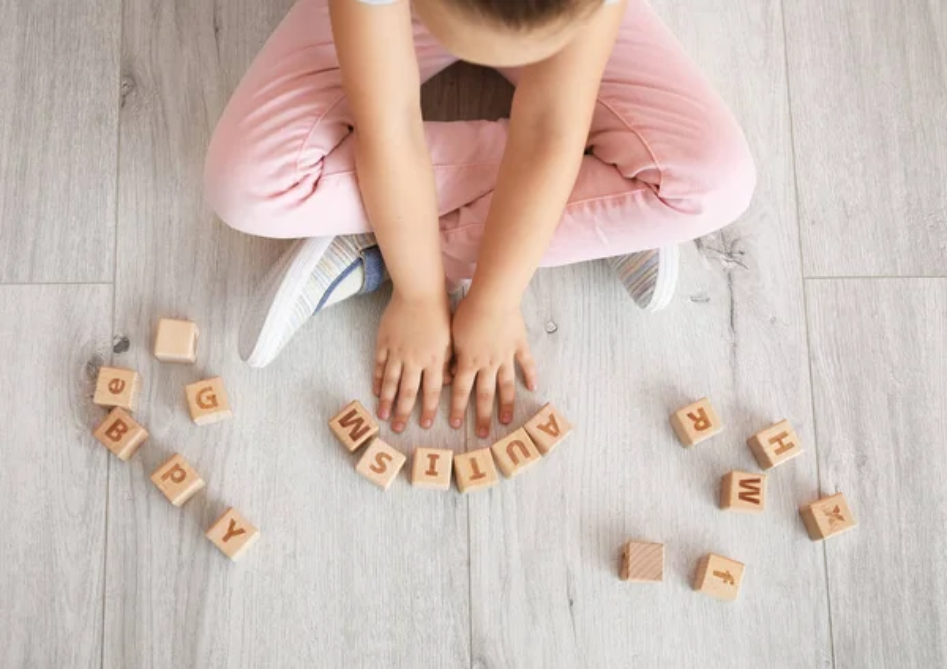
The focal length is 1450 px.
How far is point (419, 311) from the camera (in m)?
1.297
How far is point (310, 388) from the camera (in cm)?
134.7
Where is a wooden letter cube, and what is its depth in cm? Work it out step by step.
Location: (120, 434)
Endpoints: (103, 422), (138, 447)
Size in the image = sqrt((138 - 103)^2 + (447 - 422)^2) = 43 px
True size: about 3.9 cm
Depth = focal length * true size / size in the image = 1450 * 3.9 / 43 = 131.5 cm
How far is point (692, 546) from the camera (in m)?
1.337
